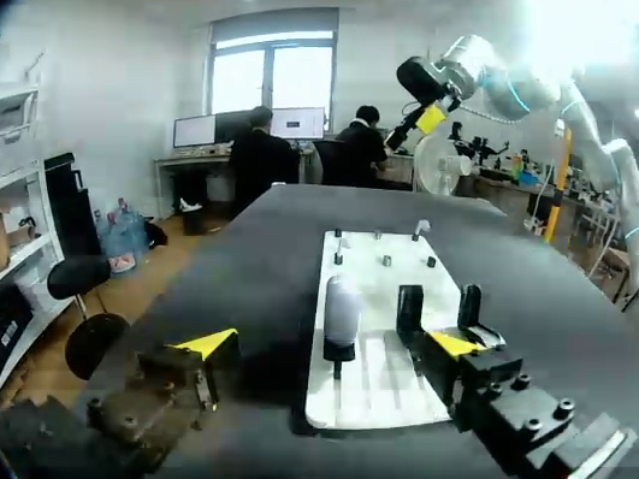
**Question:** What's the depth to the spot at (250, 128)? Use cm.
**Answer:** Roughly 173.7 cm.

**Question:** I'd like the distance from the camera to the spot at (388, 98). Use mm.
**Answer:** Roughly 2429 mm.

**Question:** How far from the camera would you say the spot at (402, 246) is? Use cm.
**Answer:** Roughly 35.5 cm.

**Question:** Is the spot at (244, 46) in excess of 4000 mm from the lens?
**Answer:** No.

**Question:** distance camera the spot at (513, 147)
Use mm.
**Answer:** Roughly 2237 mm.

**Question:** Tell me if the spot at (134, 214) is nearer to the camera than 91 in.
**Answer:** Yes.

